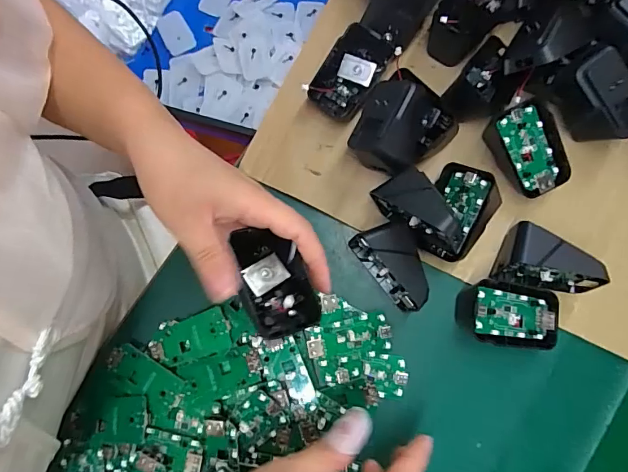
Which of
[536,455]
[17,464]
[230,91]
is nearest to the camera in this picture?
[17,464]

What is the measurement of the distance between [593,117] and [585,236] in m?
0.094

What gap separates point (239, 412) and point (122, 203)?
0.275 meters

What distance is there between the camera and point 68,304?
244 mm

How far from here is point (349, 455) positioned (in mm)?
247

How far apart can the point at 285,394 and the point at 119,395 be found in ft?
0.418

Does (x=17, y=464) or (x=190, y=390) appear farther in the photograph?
(x=190, y=390)

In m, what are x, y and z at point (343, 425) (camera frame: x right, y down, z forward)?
(0.017, 0.111, 0.253)

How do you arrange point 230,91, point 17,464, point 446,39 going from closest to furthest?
point 17,464, point 446,39, point 230,91

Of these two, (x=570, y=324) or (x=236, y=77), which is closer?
(x=570, y=324)

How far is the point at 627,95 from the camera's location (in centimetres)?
30.9

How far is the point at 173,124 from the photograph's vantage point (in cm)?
26.0

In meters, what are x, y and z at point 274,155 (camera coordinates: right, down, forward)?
(-0.033, -0.067, 0.352)

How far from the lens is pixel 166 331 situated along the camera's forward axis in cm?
33.3

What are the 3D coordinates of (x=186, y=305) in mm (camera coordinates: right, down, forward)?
(-110, 60, 367)

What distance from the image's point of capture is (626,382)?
32.5cm

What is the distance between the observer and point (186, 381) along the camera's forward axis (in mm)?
322

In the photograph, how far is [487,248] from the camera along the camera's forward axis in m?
0.341

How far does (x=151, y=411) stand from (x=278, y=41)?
1.761 ft

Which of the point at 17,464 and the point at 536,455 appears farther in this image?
the point at 536,455

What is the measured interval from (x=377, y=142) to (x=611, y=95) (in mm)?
172

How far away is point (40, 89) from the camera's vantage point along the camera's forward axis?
0.266 m

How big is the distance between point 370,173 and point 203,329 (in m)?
0.183
